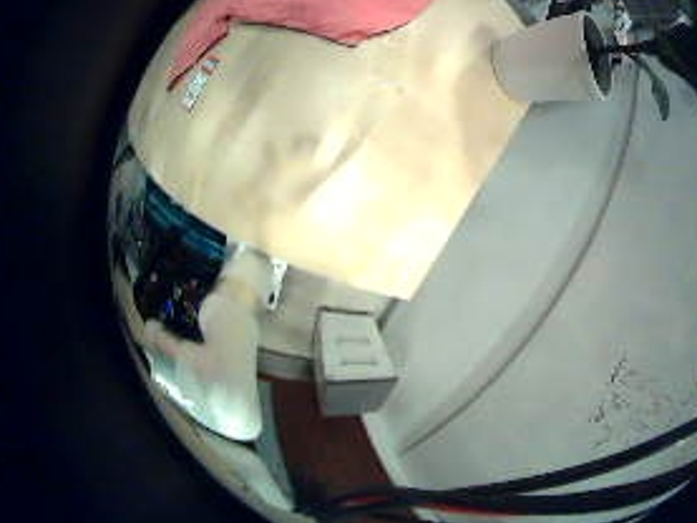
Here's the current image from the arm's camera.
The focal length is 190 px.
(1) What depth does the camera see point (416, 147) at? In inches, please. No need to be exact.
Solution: Close to 11in.
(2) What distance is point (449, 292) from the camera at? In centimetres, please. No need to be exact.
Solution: Point (449, 292) sits about 88cm away.
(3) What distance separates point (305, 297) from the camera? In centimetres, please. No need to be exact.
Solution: Maybe 138cm.
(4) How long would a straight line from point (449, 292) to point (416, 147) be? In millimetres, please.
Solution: The distance is about 806mm.
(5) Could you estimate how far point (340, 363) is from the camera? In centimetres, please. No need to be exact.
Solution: Estimated at 104cm.
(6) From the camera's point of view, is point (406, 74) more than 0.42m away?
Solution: No.
